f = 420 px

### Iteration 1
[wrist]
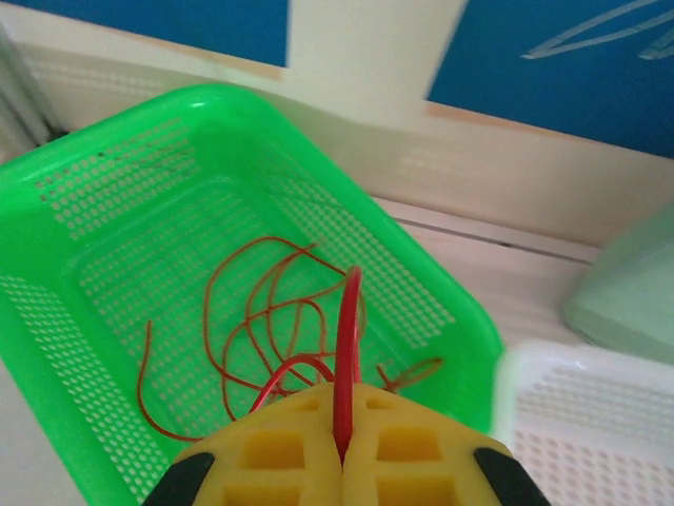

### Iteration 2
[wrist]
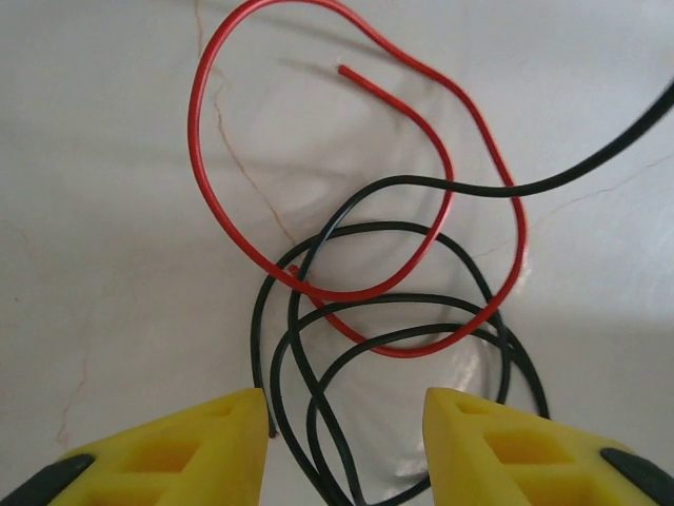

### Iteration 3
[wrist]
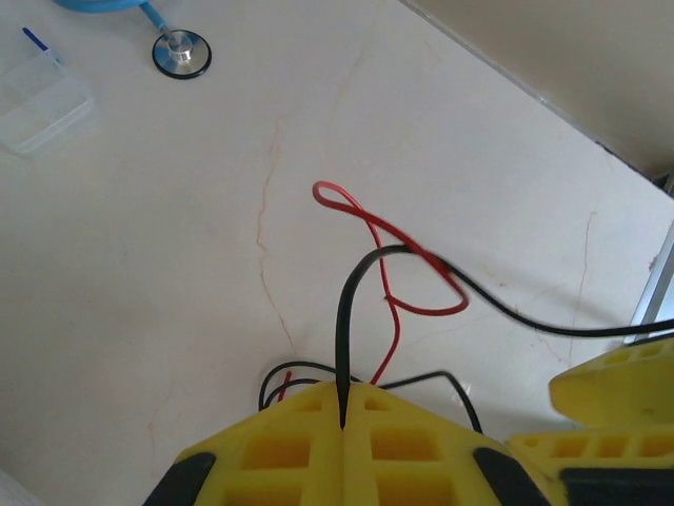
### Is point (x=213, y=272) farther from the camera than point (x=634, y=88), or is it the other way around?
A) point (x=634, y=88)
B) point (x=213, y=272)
A)

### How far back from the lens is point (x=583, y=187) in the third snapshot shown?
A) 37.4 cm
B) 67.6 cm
A)

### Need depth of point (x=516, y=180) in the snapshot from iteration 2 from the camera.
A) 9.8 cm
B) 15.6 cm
B)

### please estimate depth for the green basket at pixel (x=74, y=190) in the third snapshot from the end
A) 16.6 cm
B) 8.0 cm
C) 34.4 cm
C)

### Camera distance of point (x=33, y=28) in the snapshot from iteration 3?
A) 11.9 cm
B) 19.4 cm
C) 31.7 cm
C)

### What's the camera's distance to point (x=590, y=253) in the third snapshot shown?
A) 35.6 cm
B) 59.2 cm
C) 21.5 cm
A)

